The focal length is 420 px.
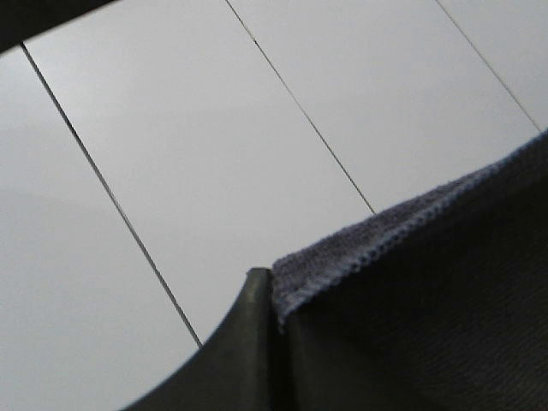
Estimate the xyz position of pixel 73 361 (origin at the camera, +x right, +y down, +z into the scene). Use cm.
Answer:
(-31.4, 27.6, 67.4)

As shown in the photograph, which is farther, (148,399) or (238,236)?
(238,236)

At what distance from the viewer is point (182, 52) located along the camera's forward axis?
32.82 inches

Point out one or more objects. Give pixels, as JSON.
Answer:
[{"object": "towel", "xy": [428, 292]}]

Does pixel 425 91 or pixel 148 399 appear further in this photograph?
pixel 425 91

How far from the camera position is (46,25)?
2261mm

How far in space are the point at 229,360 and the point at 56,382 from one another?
28.70 inches

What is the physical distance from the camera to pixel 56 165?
75.3cm

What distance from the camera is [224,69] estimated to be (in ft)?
2.74

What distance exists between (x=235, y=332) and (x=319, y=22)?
893 mm

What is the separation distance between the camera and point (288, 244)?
0.76 metres

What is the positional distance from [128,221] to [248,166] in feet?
0.77

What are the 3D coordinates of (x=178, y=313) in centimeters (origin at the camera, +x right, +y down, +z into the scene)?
(-15.7, 21.2, 70.9)

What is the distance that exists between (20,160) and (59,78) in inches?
6.64

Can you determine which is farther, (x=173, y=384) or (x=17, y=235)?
(x=17, y=235)

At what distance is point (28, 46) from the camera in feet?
2.65

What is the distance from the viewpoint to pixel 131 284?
713 mm

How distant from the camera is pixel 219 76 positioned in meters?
0.83
